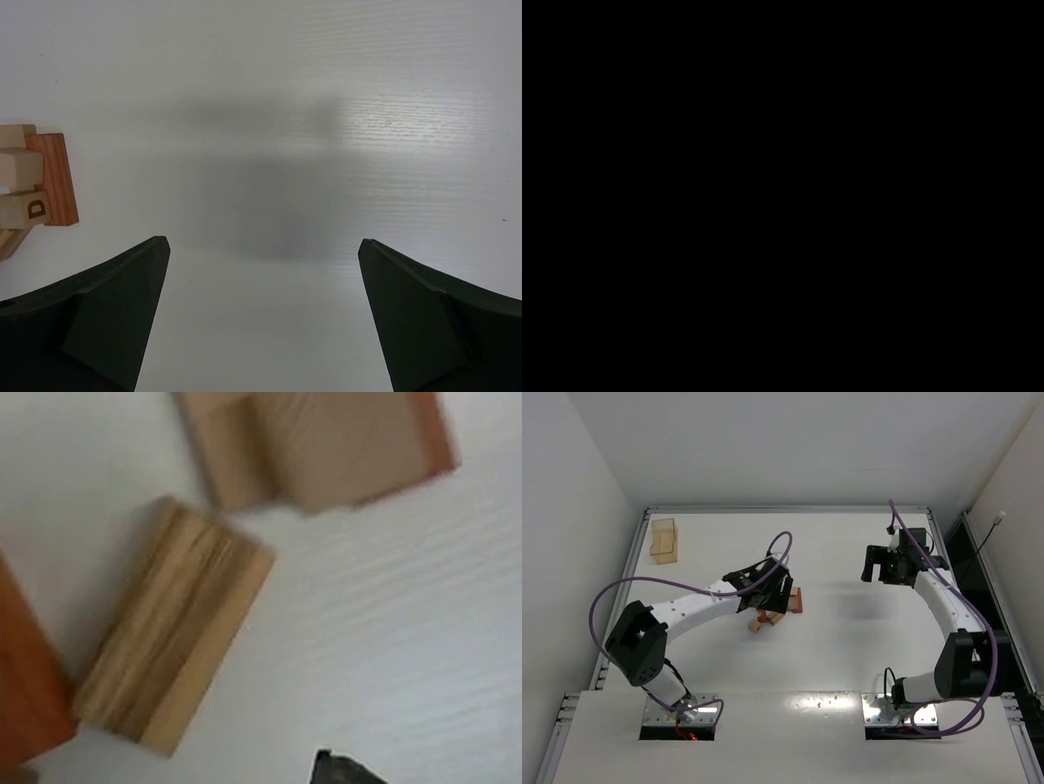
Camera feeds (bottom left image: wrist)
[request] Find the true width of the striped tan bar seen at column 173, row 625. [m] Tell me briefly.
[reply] Looks like 0.03 m.
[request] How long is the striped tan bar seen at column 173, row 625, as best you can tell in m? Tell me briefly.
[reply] It's 0.06 m long.
